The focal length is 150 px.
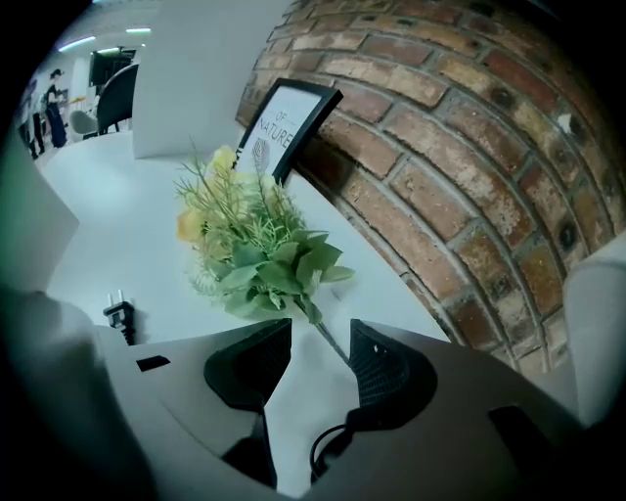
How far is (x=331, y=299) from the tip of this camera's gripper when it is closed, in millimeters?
58

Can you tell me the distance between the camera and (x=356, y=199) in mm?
221

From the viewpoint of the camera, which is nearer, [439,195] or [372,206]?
[439,195]

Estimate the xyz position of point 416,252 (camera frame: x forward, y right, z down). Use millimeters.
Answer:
(182, 135, 6)

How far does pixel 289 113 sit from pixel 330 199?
15.0 cm

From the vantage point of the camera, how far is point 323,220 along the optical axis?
0.179 m

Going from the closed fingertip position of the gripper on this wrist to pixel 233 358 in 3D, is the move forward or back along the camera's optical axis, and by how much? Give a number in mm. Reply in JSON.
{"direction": "back", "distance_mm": 60}

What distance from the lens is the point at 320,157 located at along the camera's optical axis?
24.0cm

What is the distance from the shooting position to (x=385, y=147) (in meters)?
0.170

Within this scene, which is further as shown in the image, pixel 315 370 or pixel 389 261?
pixel 389 261

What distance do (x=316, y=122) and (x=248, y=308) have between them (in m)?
0.210

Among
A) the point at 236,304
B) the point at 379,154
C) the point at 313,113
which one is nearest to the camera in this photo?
the point at 236,304

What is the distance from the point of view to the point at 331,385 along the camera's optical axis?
11.5 cm

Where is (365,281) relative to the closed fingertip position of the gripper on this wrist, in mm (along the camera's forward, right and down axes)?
(50, 59, -17)

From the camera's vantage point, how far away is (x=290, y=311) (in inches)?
5.67

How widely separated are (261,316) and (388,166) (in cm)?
23.3

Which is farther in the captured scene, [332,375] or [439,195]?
[439,195]

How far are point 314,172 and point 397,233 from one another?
18.0cm

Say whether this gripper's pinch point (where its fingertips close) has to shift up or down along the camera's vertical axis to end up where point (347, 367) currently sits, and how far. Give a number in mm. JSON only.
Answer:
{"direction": "down", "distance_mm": 74}

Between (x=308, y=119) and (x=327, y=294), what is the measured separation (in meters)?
0.209

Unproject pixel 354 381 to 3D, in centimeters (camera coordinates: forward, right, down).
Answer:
(12.2, 3.8, 14.0)

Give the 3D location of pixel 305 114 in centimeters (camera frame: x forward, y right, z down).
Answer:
(15.0, -1.6, -16.9)

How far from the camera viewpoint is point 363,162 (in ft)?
0.645

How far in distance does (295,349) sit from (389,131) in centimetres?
28.4

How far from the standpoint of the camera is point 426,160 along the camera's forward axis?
0.143 metres

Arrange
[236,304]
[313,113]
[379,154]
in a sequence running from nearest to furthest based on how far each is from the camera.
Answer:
[236,304], [313,113], [379,154]

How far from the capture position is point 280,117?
0.175 meters
